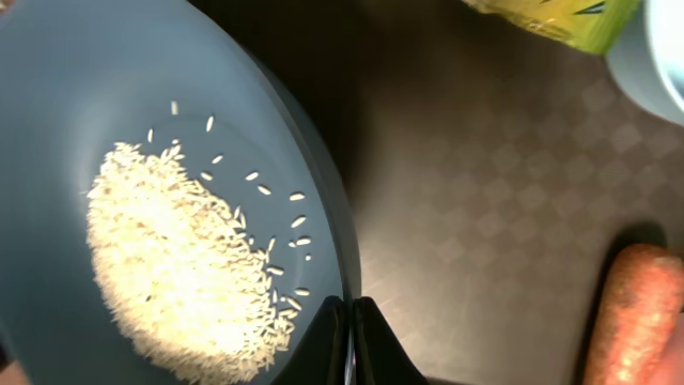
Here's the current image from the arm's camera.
<question>What distance separates the spot at <478, 268> from the camera?</question>
<answer>18.8 cm</answer>
<question>Guess how far the spot at <550, 258> is from the lens.</question>
<answer>18.3 cm</answer>
<question>30 cm: is the spot at <33, 80> farther than that from the camera?</question>
<answer>No</answer>
<question>Distance between the spot at <1, 215> and the spot at <33, 80> please</question>
<answer>5.3 cm</answer>
<question>Which has the lower depth value, the spot at <1, 215> or the spot at <452, 154>?</question>
<answer>The spot at <1, 215></answer>
<question>Would you say the spot at <28, 270> sits under 19 cm away from the camera?</question>
<answer>Yes</answer>
